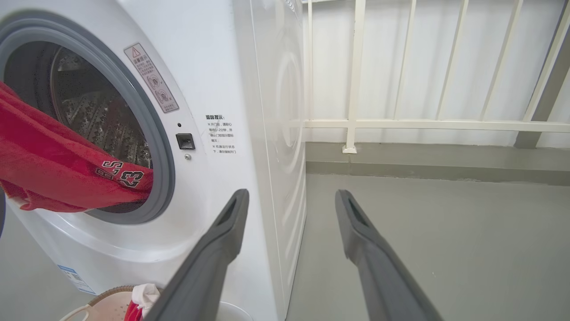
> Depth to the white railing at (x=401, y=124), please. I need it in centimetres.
104.5 cm
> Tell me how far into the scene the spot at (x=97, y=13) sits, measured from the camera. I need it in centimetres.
21.8 cm
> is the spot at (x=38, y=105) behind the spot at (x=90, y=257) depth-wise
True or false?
false
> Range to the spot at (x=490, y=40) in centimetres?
88.8 cm
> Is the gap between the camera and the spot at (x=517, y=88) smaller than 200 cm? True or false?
true
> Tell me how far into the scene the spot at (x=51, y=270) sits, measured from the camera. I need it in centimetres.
67.6 cm
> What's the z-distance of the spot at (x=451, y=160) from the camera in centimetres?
99.3 cm
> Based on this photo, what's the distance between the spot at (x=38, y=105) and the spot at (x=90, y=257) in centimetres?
30.5 cm
